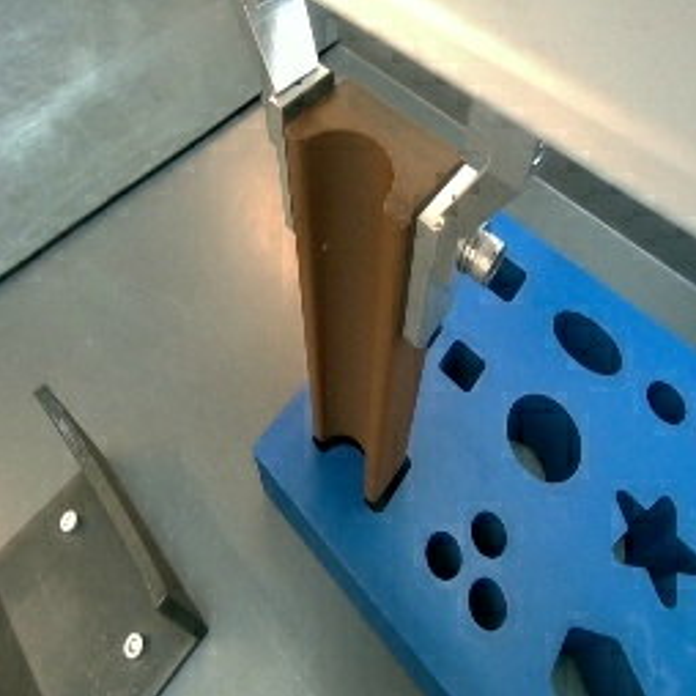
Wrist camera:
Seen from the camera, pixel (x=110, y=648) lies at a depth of 23.2 cm.
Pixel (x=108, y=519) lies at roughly 26.2 cm from the camera.
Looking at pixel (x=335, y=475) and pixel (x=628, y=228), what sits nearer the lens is pixel (x=335, y=475).
